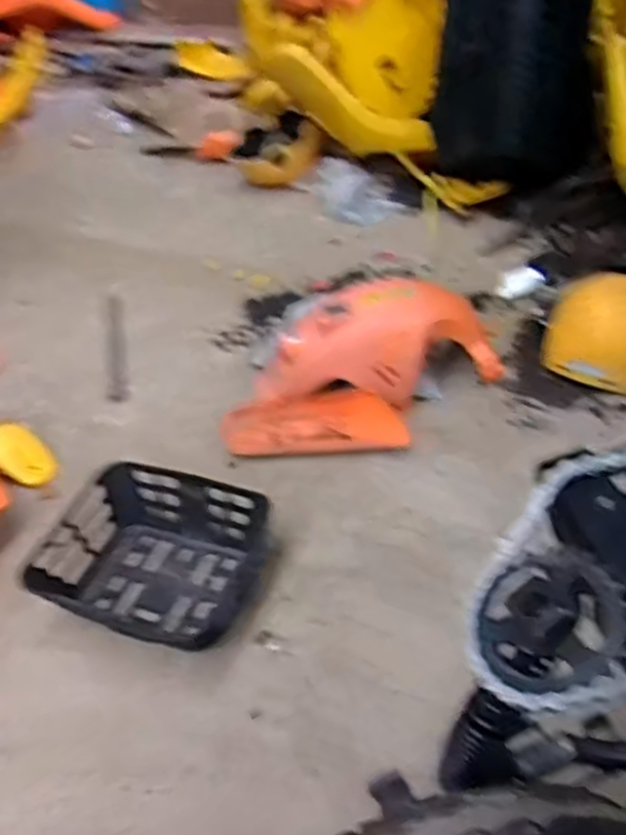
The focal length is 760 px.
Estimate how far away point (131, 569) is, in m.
1.127
